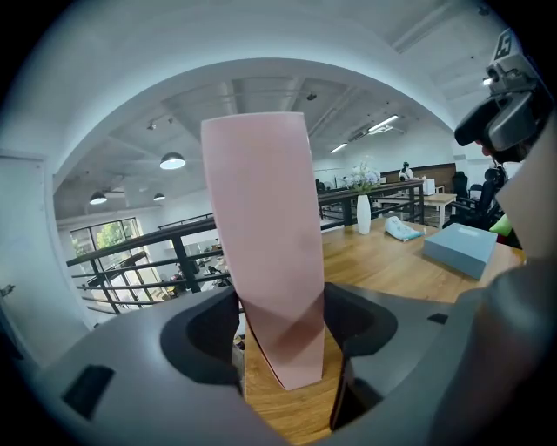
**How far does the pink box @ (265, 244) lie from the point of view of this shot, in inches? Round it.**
3

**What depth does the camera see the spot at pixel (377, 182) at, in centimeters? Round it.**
53

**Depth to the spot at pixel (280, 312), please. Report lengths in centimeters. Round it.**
8

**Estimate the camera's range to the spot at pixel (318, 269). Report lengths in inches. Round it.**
3

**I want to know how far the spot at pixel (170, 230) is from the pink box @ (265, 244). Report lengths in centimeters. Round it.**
100

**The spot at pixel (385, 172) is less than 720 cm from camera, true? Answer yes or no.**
yes

